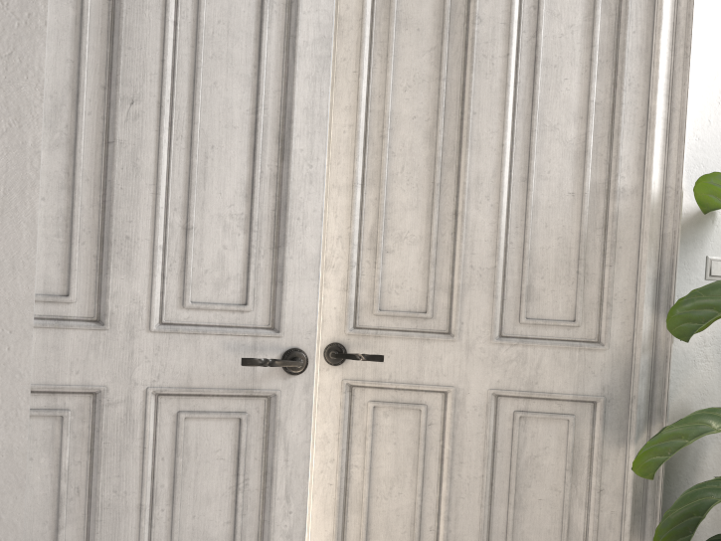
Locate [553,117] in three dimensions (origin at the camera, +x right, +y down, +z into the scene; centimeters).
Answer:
(64, -50, 297)

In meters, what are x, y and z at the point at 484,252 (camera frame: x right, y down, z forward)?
(0.41, -0.06, 2.96)

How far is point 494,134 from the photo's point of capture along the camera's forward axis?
2.97 meters

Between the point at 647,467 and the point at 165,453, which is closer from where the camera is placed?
the point at 165,453

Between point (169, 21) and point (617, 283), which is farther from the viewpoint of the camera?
point (617, 283)

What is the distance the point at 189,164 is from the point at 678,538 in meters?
1.89

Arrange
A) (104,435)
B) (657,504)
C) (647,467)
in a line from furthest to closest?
(657,504), (647,467), (104,435)

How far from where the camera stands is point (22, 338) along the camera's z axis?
2.31 meters

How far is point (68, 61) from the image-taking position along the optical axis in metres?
2.40

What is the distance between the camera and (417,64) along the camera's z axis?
302cm

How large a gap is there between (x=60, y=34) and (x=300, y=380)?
3.80ft

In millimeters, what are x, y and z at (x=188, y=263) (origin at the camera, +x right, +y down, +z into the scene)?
(-485, -21, 2478)

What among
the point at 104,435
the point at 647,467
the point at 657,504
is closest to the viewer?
the point at 104,435

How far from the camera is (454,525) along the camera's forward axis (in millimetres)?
2933

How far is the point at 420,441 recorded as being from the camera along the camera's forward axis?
2963mm

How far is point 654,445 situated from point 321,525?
1123 mm

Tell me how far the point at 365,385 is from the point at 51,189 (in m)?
1.21

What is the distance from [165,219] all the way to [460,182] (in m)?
1.03

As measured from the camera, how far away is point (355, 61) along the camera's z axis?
302cm

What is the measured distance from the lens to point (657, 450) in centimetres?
267

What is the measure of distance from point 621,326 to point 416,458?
2.65 ft

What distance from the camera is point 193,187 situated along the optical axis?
8.16ft

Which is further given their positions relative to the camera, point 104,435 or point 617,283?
point 617,283
